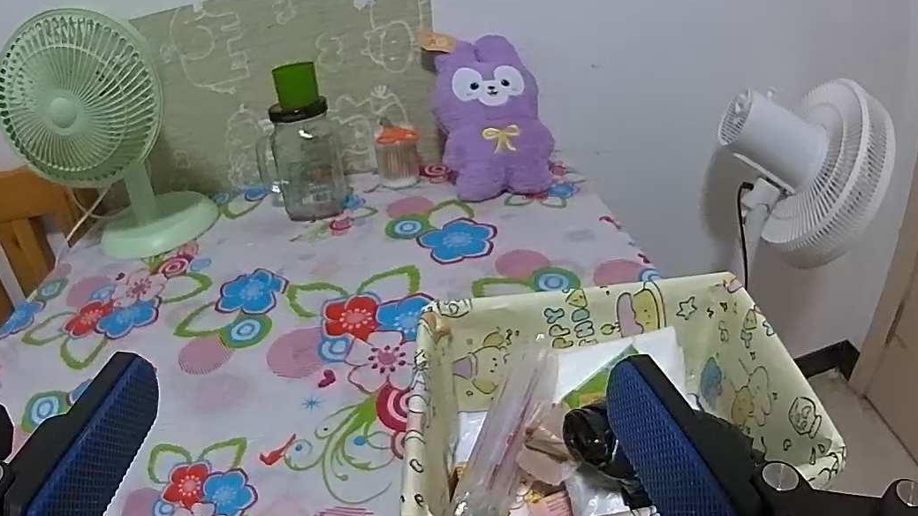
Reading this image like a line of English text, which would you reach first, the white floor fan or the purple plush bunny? The purple plush bunny.
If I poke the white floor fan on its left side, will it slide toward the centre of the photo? No.
